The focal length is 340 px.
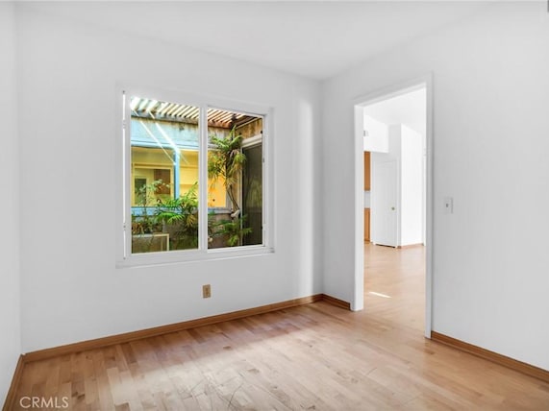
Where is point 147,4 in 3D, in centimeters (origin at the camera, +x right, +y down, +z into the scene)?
(-92, -146, 252)

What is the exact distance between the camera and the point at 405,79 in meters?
3.10

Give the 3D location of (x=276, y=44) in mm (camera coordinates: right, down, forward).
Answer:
(19, -1461, 3130)

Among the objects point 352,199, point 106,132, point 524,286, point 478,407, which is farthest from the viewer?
point 352,199

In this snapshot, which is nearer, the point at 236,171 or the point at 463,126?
the point at 463,126

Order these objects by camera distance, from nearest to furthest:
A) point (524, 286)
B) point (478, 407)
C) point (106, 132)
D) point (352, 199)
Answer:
point (478, 407)
point (524, 286)
point (106, 132)
point (352, 199)

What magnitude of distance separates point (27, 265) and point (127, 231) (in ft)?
2.39

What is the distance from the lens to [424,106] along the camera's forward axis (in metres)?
6.84

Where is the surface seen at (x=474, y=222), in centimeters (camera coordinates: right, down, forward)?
(153, 13, 259)

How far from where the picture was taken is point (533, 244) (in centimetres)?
226

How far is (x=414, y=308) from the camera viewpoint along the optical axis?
3.72 metres

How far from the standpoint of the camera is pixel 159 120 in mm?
3213

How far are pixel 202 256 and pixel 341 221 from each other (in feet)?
5.12

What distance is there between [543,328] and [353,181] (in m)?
2.04

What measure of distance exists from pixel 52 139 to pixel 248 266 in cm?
202

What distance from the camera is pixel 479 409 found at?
6.23ft

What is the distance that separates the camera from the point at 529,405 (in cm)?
193

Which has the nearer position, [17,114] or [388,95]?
[17,114]

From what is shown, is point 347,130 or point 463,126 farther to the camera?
point 347,130

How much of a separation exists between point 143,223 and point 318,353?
187 centimetres

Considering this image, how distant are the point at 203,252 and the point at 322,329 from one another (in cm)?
134

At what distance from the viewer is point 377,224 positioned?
882 centimetres

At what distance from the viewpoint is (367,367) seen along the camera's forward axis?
2.42 metres
